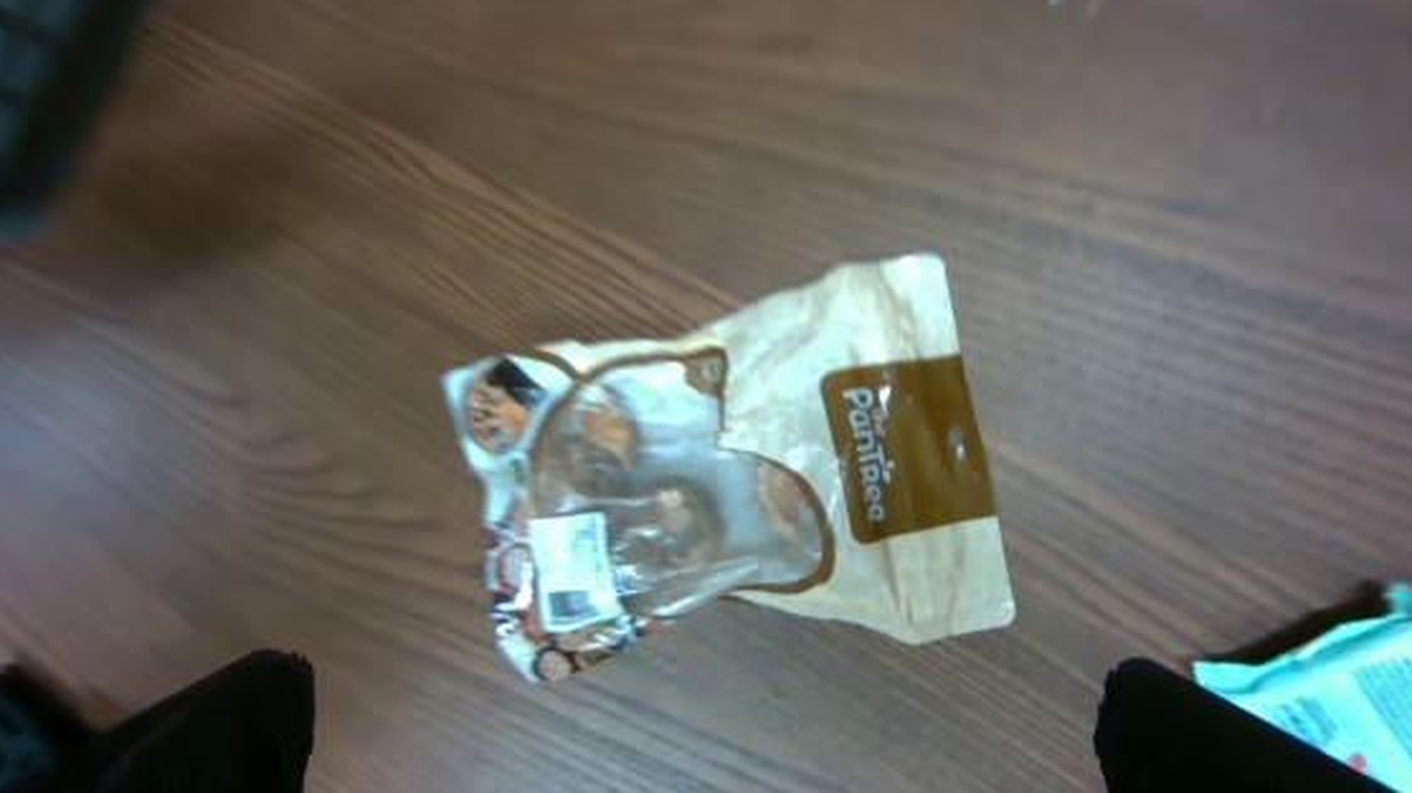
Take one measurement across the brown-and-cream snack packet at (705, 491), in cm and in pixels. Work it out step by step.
Physical size ≈ 21.4 cm
Opposite edges: (492, 536), (979, 434)
Size in the image = sqrt((979 - 492)^2 + (536 - 434)^2) = 498 px
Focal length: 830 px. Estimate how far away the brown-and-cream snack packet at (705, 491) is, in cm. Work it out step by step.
Depth = focal length * physical size / size in the image = 830 * 21.4 / 498 = 35.7 cm
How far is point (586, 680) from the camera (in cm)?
38.0
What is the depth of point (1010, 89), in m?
0.35
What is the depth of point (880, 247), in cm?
35.7
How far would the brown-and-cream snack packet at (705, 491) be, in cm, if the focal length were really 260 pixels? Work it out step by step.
Depth = focal length * physical size / size in the image = 260 * 21.4 / 498 = 11.2 cm
